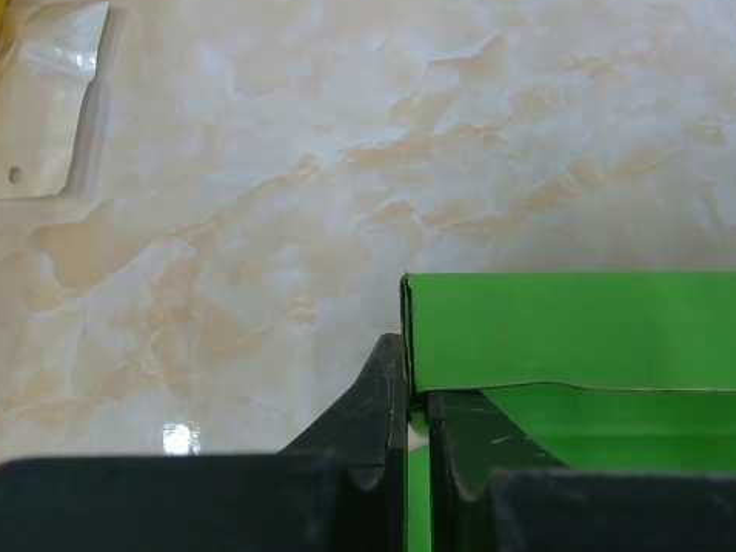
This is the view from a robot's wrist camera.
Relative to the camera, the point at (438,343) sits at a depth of 10.9 cm.
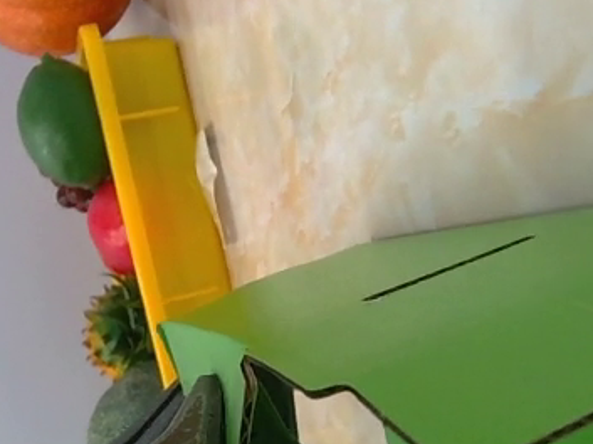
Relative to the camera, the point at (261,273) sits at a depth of 38.9 cm.
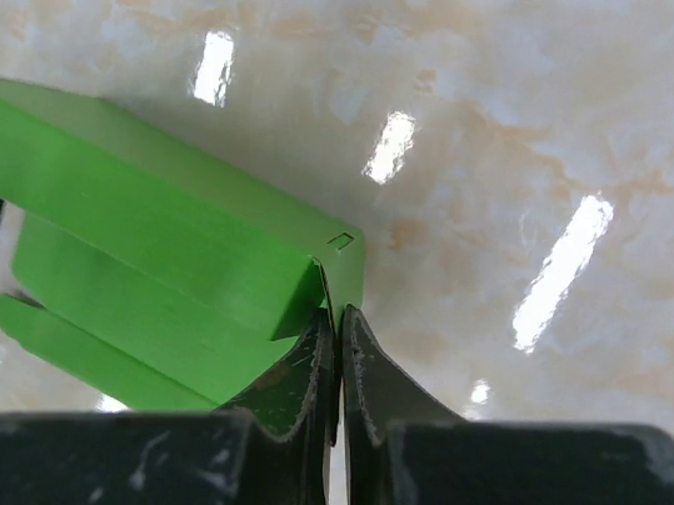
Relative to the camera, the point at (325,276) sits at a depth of 13.2 cm.
